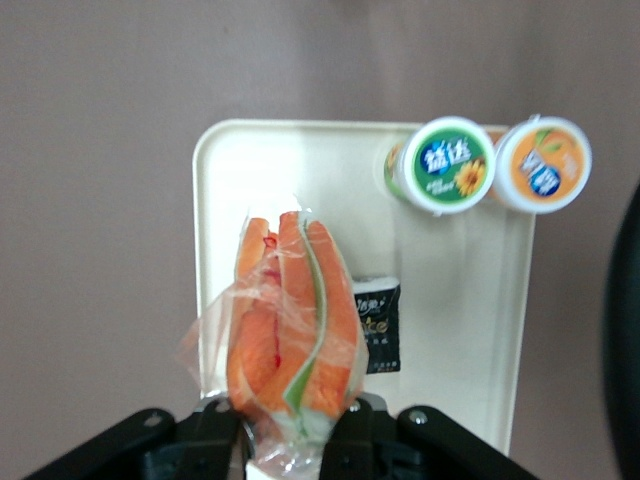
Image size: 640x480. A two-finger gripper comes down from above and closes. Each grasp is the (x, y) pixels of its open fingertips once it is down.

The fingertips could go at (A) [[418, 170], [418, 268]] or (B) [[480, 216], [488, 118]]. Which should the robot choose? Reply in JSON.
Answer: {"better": "B", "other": "finger_hits_object"}

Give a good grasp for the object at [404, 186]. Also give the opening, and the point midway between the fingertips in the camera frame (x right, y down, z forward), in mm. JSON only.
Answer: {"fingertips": [[475, 219], [478, 117]], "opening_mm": 65, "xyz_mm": [99, -46, 249]}

